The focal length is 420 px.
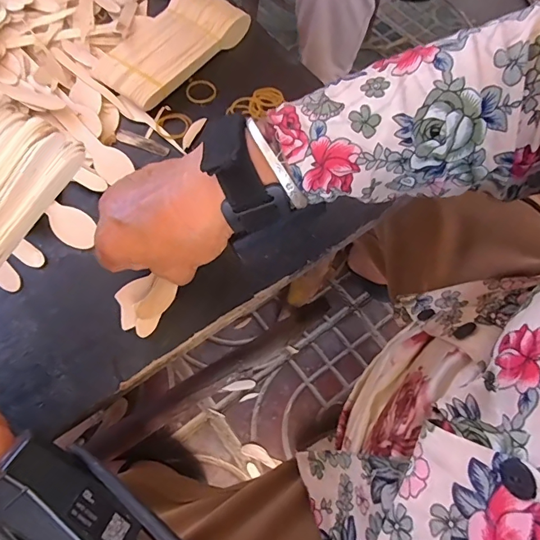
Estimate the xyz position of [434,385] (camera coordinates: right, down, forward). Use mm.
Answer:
(100, 70, 258)

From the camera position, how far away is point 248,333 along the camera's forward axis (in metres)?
0.770

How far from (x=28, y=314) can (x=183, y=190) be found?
0.572ft

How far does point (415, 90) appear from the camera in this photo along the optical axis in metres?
0.213

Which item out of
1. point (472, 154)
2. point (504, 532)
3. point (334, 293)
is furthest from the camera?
point (334, 293)

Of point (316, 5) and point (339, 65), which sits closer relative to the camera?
point (316, 5)

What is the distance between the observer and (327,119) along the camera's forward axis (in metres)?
0.218

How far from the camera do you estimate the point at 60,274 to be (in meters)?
0.333

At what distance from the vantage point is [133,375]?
0.991ft

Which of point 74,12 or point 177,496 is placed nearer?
point 177,496

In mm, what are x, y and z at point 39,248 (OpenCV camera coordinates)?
(-184, -17, 339)

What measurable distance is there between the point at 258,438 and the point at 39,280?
1.557ft

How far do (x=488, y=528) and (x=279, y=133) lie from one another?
20.1 cm

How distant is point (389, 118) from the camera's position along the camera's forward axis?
214mm

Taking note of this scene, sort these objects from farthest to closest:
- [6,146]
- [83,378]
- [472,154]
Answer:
[83,378], [472,154], [6,146]

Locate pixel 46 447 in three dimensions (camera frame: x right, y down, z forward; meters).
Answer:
(-0.094, 0.075, 0.178)

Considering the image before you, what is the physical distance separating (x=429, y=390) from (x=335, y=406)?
48.7cm

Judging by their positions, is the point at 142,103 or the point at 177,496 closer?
the point at 177,496

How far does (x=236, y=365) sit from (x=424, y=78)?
461 mm

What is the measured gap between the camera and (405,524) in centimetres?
20.3

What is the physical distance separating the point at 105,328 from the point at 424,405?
0.739 ft

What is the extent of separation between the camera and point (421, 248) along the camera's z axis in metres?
0.434

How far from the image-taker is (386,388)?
32.5 centimetres
